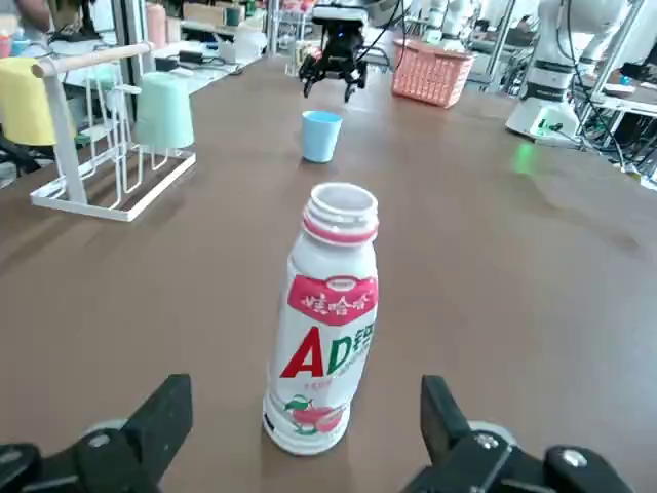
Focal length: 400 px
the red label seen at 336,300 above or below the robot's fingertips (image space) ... above
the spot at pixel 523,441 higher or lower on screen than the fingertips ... lower
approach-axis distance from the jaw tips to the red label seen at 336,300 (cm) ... 6
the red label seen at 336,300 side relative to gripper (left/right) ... right
